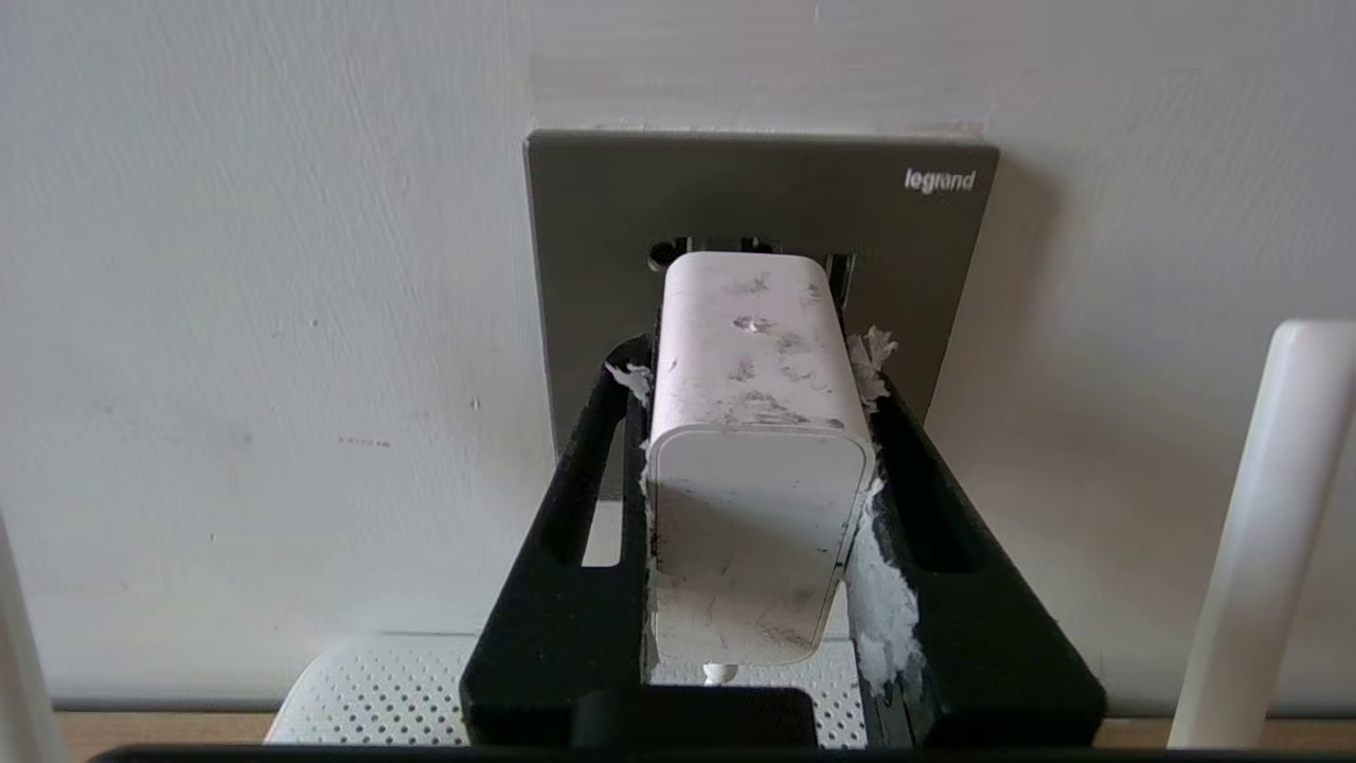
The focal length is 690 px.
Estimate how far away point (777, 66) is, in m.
0.124
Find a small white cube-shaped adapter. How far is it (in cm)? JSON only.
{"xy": [760, 469], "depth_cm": 8.8}
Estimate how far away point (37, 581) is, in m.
0.191
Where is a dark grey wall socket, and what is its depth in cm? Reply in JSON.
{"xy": [869, 199], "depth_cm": 12.9}
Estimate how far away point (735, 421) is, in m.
0.086
